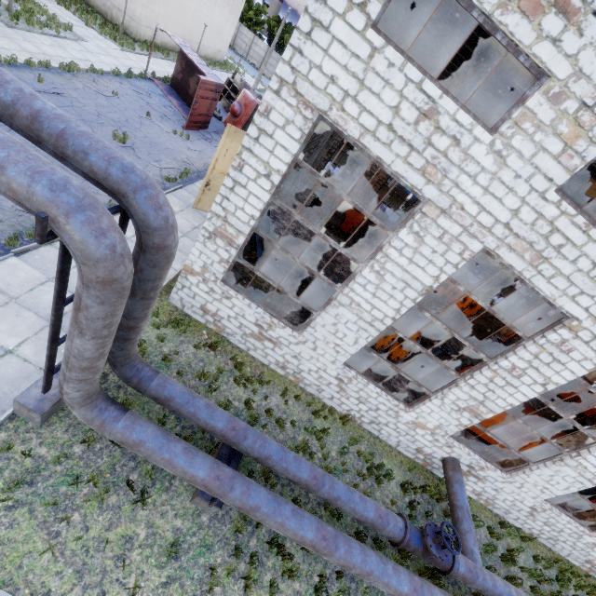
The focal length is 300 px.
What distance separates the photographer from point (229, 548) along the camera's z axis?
20.8ft

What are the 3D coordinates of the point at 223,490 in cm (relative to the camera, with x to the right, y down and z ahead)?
(-146, 380, 588)

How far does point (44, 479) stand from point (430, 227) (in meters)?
9.09

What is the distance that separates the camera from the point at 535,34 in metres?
4.66

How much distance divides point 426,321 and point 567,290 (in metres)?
12.9

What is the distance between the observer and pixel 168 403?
6.46 m

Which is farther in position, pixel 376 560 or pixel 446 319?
pixel 446 319

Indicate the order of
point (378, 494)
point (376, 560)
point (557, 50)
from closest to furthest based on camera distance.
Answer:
point (557, 50), point (376, 560), point (378, 494)

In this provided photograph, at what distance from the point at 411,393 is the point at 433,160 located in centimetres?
1023

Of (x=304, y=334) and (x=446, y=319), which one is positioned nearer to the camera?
(x=304, y=334)

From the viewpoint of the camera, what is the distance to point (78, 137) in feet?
12.5

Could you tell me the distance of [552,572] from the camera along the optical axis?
37.0 feet

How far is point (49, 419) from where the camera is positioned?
6.08 metres

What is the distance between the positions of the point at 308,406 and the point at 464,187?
7.68 metres

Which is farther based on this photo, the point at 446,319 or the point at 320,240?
the point at 446,319

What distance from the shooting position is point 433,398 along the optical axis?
9289mm

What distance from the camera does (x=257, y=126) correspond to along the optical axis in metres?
6.27

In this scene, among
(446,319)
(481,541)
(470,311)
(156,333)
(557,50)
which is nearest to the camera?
(557,50)

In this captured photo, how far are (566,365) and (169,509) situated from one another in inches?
392

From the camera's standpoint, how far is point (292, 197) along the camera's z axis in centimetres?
2038

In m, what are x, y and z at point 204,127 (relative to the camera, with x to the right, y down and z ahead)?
(-6.34, -11.58, 20.19)

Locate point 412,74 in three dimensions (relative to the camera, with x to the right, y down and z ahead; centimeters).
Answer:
(201, -395, 525)

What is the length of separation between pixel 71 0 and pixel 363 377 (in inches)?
1325
